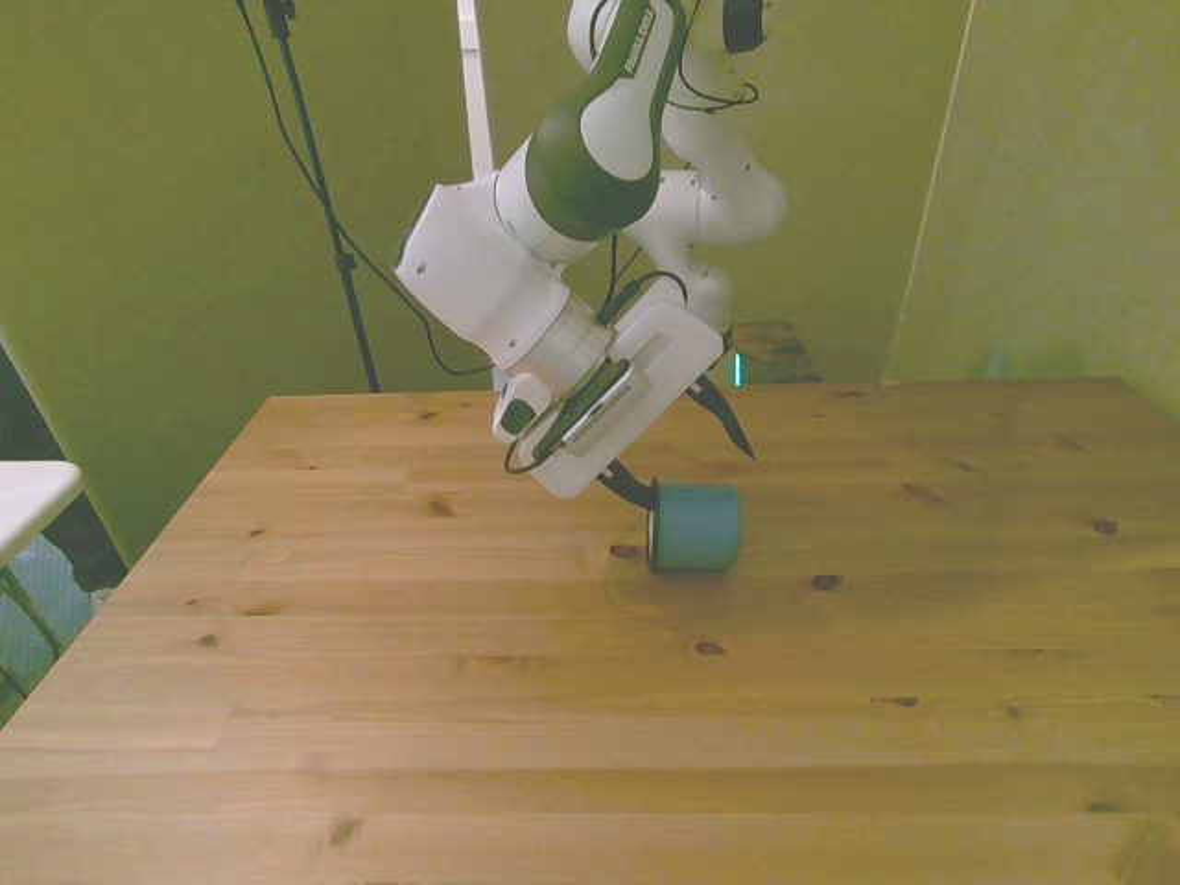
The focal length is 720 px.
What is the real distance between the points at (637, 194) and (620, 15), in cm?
15.8
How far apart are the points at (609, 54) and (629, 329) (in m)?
0.201
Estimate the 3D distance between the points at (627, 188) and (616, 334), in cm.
11.9
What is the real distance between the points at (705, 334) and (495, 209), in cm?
19.4
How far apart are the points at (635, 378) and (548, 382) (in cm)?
7.5
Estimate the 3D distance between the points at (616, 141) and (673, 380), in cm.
19.3
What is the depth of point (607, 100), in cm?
50.7
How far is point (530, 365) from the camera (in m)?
0.563
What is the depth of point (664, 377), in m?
0.596
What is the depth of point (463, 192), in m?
0.552
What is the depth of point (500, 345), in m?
0.561
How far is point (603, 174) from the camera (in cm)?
49.3
